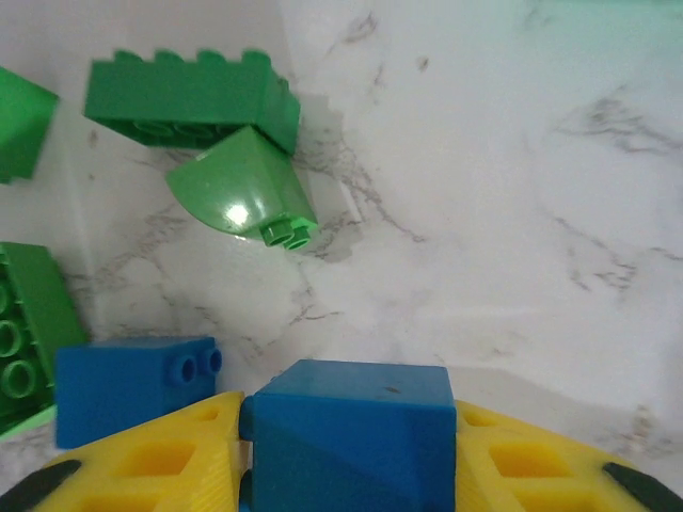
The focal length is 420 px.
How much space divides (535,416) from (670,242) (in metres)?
0.065

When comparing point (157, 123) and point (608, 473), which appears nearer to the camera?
point (608, 473)

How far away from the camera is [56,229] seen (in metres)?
0.174

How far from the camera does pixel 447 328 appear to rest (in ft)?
0.442

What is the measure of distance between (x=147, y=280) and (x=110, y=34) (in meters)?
0.105

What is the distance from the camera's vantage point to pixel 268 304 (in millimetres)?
150

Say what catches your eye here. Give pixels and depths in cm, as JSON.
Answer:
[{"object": "long green lego", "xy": [187, 101], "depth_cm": 12.7}, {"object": "blue lego", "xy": [352, 411], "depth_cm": 7.5}]

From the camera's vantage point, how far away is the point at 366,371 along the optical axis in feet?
0.329

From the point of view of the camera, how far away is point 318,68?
15.1 cm

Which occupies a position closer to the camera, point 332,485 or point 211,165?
point 332,485

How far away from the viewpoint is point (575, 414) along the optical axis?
4.90 inches

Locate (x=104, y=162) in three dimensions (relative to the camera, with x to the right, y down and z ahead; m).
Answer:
(-0.097, -0.040, 0.170)

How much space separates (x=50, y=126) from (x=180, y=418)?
16.2 centimetres

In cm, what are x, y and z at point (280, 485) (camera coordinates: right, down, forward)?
(-1.1, 4.2, 7.7)

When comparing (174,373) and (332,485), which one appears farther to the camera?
(174,373)

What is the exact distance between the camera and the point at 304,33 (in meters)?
0.153

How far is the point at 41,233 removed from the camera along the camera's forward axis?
0.176m

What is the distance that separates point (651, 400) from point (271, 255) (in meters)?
0.126
